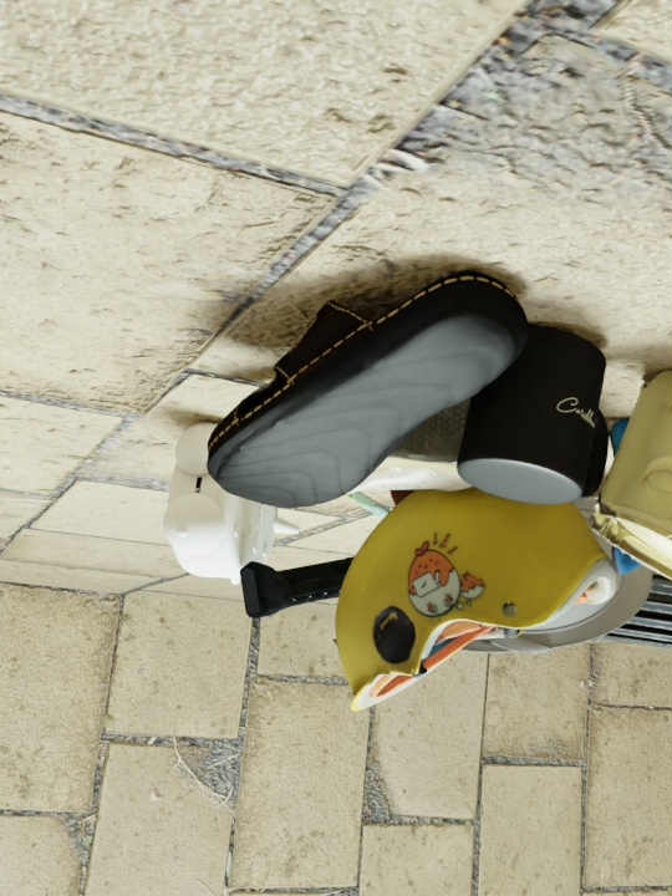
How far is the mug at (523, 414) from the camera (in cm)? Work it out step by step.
Opposite edges: (533, 324), (532, 503)
Actual span parallel to the image plane ~ 11.2 cm
Span in the image = sqrt((533 - 532)**2 + (503 - 324)**2) = 179 px
Focal length ~ 1140 px
Depth = focal length * actual span / span in the image = 1140 * 11.2 / 179 = 71.3 cm
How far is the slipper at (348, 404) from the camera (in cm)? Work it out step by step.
Opposite edges: (219, 486), (492, 277)
Actual span parallel to the image plane ~ 21.0 cm
Span in the image = sqrt((492 - 219)**2 + (486 - 277)**2) = 344 px
Depth = focal length * actual span / span in the image = 1140 * 21.0 / 344 = 69.6 cm
